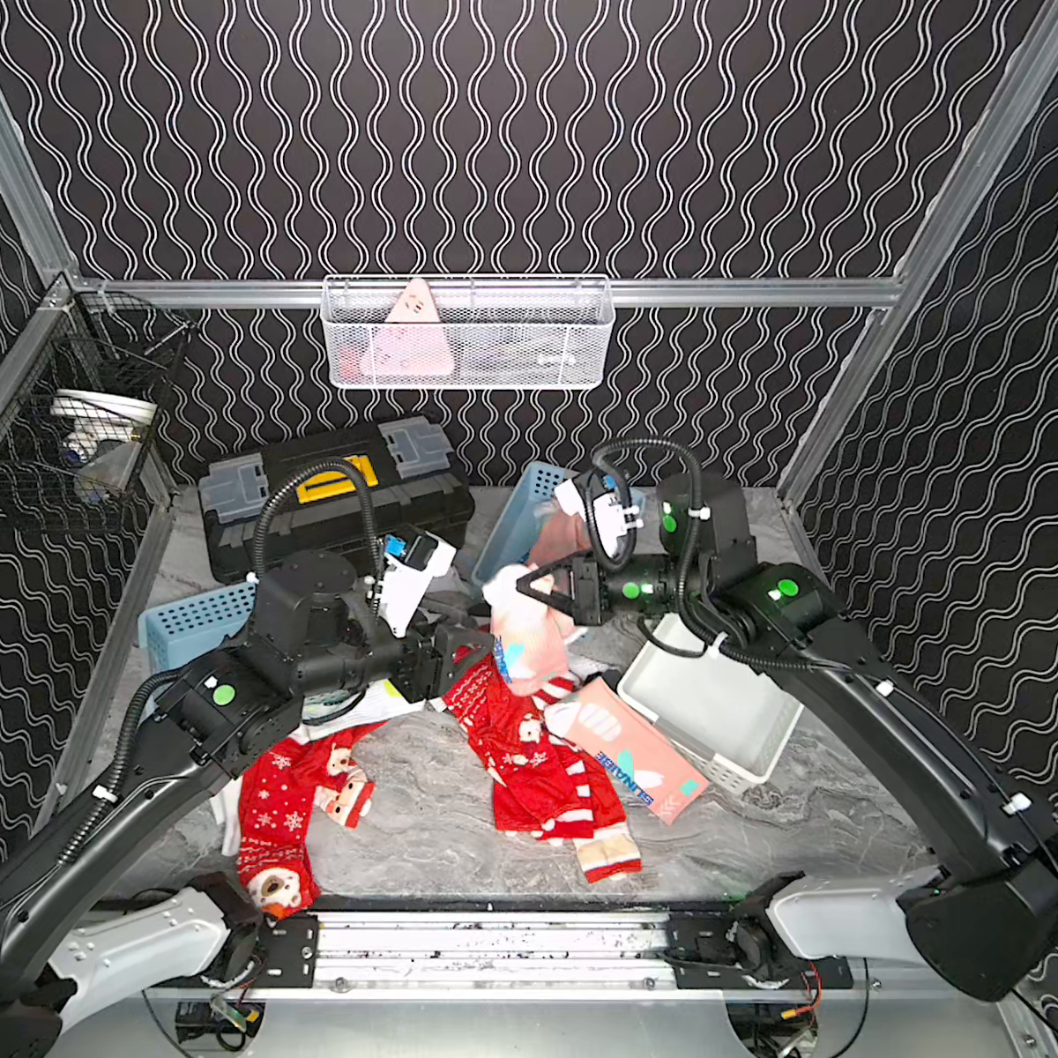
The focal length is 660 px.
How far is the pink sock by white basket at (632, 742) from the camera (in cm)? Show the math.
Edges: (610, 770), (653, 715)
Physical size ≈ 9.6 cm
Size in pixels = √((653 - 610)² + (770 - 715)²) = 70 px
Distance from the camera = focal length × physical size / size in pixels = 660 × 9.6 / 70 = 90.5 cm
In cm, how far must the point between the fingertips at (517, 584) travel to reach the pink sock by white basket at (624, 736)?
31.5
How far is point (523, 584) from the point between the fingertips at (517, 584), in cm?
1.1
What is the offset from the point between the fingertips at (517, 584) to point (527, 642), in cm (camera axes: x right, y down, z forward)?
1.5, 6.5, 2.8
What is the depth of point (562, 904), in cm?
80.6
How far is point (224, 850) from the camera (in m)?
0.819
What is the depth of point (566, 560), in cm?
63.6
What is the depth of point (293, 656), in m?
0.491
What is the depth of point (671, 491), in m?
0.560
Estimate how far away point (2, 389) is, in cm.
78.7
